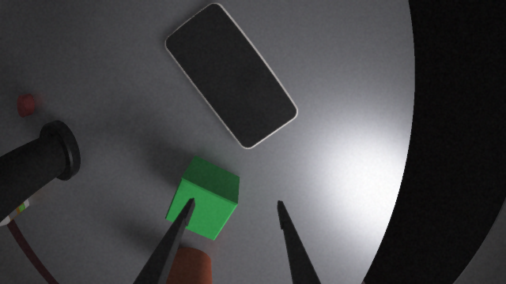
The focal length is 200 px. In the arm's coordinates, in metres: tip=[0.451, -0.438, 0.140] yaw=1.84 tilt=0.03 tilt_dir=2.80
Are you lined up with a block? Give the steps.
Block: at (208, 196)
Spot straight below the gripper: (238, 167)
Gap right in the image ≈ -0.025 m
Gap up in the image ≈ -0.003 m
Image right, in the arm's axes = (cos(yaw), sin(yaw)) = (cos(1.84), sin(1.84)) = (-0.266, 0.964)
Image up, in the arm's axes = (-sin(yaw), cos(yaw)) = (-0.964, -0.266)
Move = gap right × image right + gap up × image up = -0.025 × (-0.266, 0.964) + (-0.003) × (-0.964, -0.266) = (0.010, -0.023) m
Target = tip + move = (0.451, -0.438) + (0.010, -0.023) = (0.461, -0.461) m
Distance to move = √(0.010² + (-0.023)²) = 0.025 m
Lined up (within 0.02 m)? 0.025 ≥ 0.02, so no
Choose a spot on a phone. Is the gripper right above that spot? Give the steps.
Phone: at (231, 76)
Spot straight below the gripper: (238, 167)
Gap right in the image ≈ -0.006 m
Gap up in the image ≈ 0.097 m
Image right, in the arm's axes = (cos(yaw), sin(yaw)) = (cos(1.84), sin(1.84)) = (-0.266, 0.964)
Image up, in the arm's axes = (-sin(yaw), cos(yaw)) = (-0.964, -0.266)
Move = gap right × image right + gap up × image up = -0.006 × (-0.266, 0.964) + 0.097 × (-0.964, -0.266) = (-0.092, -0.032) m
Target = tip + move = (0.451, -0.438) + (-0.092, -0.032) = (0.359, -0.470) m
Distance to move = √((-0.092)² + (-0.032)²) = 0.097 m
Lined up (within 0.02 m)? 0.097 ≥ 0.02, so no
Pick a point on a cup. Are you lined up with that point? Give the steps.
Cup: at (190, 267)
Spot straight below the gripper: (238, 167)
Gap right in the image ≈ -0.064 m
Gap up in the image ≈ -0.131 m
Image right, in the arm's axes = (cos(yaw), sin(yaw)) = (cos(1.84), sin(1.84)) = (-0.266, 0.964)
Image up, in the arm's axes = (-sin(yaw), cos(yaw)) = (-0.964, -0.266)
Move = gap right × image right + gap up × image up = -0.064 × (-0.266, 0.964) + (-0.131) × (-0.964, -0.266) = (0.143, -0.027) m
Target = tip + move = (0.451, -0.438) + (0.143, -0.027) = (0.594, -0.465) m
Distance to move = √(0.143² + (-0.027)²) = 0.146 m
Lined up (within 0.02 m)? 0.146 ≥ 0.02, so no
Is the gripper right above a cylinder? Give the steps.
Cylinder: at (29, 106)
Spot straight below the gripper: (238, 167)
Gap right in the image ≈ -0.338 m
Gap up in the image ≈ 0.087 m
Image right, in the arm's axes = (cos(yaw), sin(yaw)) = (cos(1.84), sin(1.84)) = (-0.266, 0.964)
Image up, in the arm's axes = (-sin(yaw), cos(yaw)) = (-0.964, -0.266)
Move = gap right × image right + gap up × image up = -0.338 × (-0.266, 0.964) + 0.087 × (-0.964, -0.266) = (0.006, -0.349) m
Target = tip + move = (0.451, -0.438) + (0.006, -0.349) = (0.457, -0.787) m
Distance to move = √(0.006² + (-0.349)²) = 0.349 m
Lined up (within 0.02 m)? 0.349 ≥ 0.02, so no
